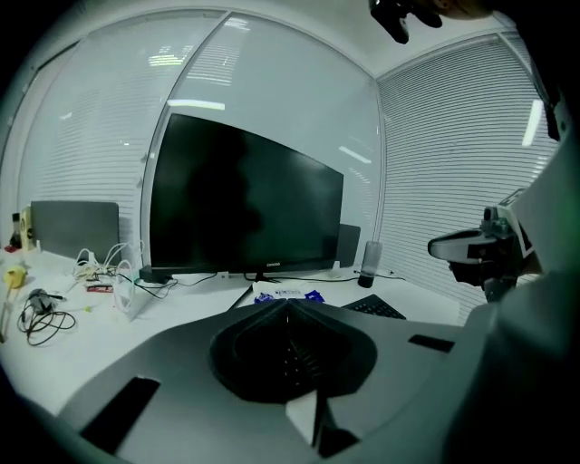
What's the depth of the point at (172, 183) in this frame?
Approx. 22.3 cm
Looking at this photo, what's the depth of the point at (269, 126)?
Approx. 49.6 cm
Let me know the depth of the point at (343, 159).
Approx. 67.5 cm
